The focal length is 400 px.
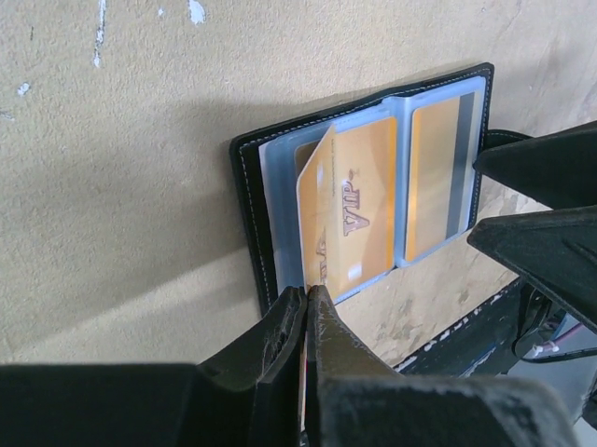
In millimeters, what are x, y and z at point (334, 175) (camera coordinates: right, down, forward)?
(15, -20, 167)

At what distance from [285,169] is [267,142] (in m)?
0.013

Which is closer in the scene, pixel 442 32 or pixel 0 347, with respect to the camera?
pixel 0 347

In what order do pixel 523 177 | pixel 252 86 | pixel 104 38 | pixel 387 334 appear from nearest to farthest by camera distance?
pixel 104 38
pixel 252 86
pixel 523 177
pixel 387 334

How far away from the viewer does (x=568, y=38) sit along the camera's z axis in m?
0.256

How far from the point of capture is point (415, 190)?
203 mm

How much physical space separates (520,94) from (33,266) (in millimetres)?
272

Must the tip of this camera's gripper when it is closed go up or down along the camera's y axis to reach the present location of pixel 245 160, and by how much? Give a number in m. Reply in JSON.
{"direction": "up", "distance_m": 0.049}

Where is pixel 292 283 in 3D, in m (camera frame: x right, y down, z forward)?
(-0.002, 0.027, 0.181)

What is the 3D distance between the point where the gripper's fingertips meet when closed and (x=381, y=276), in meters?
0.081

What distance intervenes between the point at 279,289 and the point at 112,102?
98 mm

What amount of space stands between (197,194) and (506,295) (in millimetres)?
311

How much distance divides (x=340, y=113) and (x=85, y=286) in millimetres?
115

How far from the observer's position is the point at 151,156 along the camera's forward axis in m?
0.136

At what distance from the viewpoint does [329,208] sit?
16.9cm

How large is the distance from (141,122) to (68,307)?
6.7cm

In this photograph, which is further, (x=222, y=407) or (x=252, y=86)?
(x=252, y=86)

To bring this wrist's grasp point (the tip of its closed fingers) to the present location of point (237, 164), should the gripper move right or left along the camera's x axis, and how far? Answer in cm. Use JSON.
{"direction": "left", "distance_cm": 2.6}

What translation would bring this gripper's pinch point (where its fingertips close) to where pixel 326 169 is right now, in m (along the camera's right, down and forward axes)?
(0.007, -0.048, 0.011)

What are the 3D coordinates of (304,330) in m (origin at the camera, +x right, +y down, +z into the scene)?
(0.002, 0.028, 0.104)

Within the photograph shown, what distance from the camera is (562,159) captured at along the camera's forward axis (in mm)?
203

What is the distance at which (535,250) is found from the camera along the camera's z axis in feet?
0.508

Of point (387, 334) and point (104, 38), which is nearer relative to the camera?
point (104, 38)

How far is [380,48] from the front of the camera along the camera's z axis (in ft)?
0.563

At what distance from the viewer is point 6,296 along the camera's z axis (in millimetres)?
127

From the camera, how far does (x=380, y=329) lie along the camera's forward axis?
0.254 metres

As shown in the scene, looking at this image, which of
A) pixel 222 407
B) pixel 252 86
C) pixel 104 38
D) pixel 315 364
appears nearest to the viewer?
pixel 222 407
